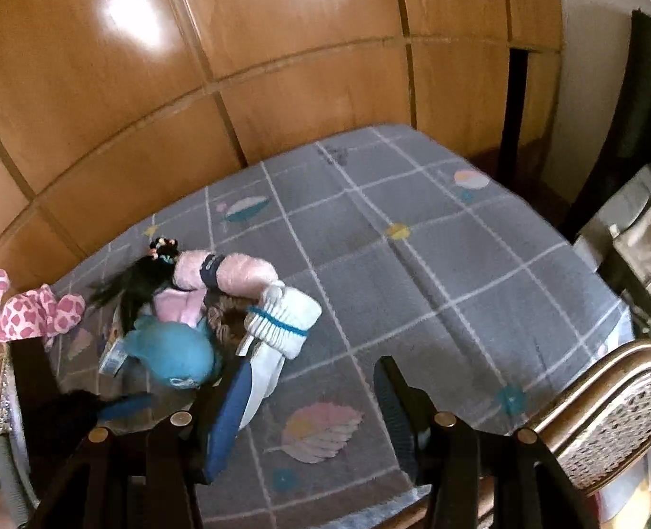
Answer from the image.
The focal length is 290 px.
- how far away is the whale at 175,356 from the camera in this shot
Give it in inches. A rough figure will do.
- ~8 inches
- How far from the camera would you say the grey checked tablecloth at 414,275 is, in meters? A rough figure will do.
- ~0.28 meters
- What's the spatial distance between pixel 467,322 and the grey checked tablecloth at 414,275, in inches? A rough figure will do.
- ~3 inches
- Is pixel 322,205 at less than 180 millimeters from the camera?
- nope
